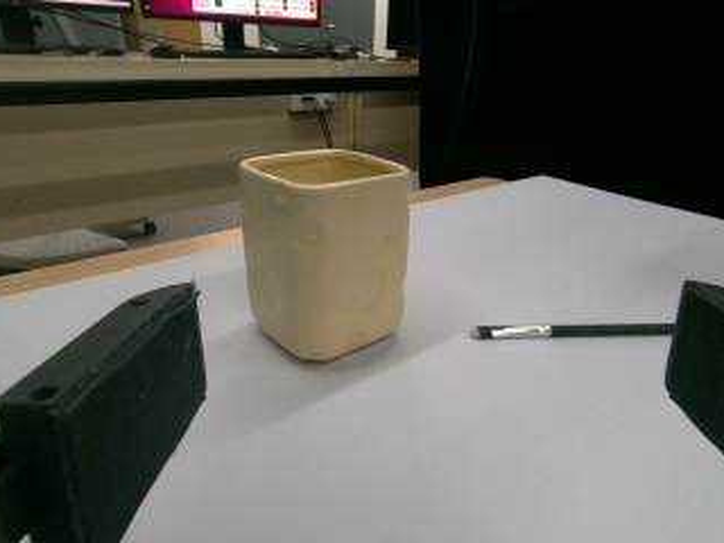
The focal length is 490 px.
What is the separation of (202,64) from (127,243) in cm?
98.2

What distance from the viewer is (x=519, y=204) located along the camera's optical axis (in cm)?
60.5

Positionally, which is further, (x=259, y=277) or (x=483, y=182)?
(x=483, y=182)

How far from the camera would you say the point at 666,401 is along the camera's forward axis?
266 mm

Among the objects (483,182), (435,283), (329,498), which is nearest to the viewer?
(329,498)

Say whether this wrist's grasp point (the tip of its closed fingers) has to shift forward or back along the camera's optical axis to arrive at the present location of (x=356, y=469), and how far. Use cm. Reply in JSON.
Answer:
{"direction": "forward", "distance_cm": 11.1}

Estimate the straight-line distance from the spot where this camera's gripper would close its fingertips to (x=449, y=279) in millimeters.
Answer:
302

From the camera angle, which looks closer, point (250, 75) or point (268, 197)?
point (268, 197)

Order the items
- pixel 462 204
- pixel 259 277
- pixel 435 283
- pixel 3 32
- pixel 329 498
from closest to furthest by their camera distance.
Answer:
pixel 329 498 < pixel 259 277 < pixel 435 283 < pixel 462 204 < pixel 3 32

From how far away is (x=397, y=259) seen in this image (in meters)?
0.296

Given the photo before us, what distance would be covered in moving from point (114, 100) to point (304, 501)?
105.5 cm

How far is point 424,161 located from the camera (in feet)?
5.484

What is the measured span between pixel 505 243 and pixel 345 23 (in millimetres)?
3390

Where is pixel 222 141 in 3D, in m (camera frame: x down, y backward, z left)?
(-0.400, -1.522, 0.425)

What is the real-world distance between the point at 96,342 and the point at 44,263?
1.949 metres

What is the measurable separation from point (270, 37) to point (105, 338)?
7.110ft

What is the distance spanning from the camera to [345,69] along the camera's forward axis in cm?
159.4

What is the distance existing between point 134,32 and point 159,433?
77.45 inches

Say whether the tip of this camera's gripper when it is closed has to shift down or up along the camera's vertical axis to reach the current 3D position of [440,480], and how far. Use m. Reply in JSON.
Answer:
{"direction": "down", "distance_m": 0.086}

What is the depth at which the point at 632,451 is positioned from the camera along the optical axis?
233 millimetres

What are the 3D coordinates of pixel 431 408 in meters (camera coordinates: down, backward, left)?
(0.073, -0.262, -0.037)

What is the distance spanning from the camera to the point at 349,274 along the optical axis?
0.277 metres

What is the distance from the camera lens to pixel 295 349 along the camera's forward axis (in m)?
0.293

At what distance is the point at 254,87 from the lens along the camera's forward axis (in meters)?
1.190

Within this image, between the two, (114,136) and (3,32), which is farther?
(3,32)

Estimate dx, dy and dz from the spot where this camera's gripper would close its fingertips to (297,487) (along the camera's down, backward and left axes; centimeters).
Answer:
(8.7, -10.1, 4.2)

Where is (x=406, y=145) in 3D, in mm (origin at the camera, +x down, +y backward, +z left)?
(-506, -1972, -180)
